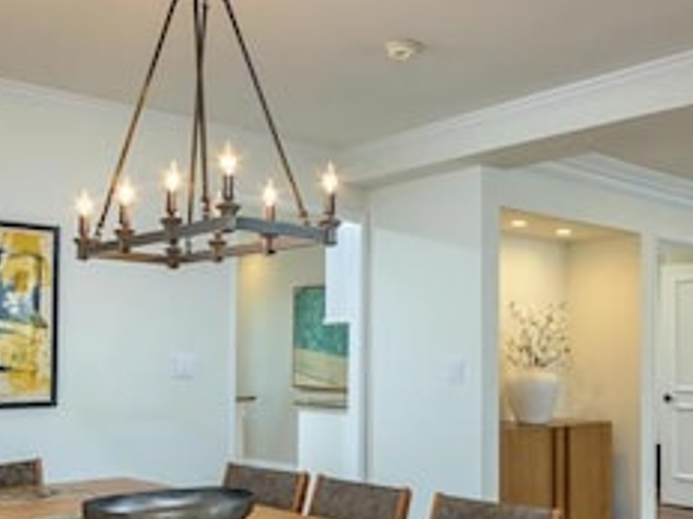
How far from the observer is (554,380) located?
568 centimetres

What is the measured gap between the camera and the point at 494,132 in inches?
173

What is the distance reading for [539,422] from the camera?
563 centimetres

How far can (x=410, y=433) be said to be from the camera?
4977 mm

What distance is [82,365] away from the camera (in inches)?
173

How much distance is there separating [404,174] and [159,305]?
57.3 inches

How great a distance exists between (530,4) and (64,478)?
2.93 meters

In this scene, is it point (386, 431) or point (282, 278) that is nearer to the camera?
point (386, 431)

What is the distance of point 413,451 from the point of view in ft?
16.3

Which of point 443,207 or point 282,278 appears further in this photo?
point 282,278

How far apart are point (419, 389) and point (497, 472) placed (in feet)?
2.05

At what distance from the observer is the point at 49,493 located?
3.35 m

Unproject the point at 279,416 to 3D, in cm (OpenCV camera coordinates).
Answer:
(-50, 126, 728)

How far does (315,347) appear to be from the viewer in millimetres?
7044

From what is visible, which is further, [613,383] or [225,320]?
[613,383]

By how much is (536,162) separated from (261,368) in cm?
360

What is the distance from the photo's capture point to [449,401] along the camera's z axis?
15.6 feet

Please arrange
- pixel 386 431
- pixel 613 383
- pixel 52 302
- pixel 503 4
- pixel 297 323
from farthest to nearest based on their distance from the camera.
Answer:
1. pixel 297 323
2. pixel 613 383
3. pixel 386 431
4. pixel 52 302
5. pixel 503 4

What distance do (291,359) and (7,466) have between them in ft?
12.4

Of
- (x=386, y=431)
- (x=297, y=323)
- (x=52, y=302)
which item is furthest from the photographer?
(x=297, y=323)

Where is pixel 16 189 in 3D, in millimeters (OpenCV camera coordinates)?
(-1434, -298, 4329)

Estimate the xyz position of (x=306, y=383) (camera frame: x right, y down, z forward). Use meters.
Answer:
(-0.28, 0.97, 7.06)

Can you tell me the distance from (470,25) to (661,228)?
126 inches
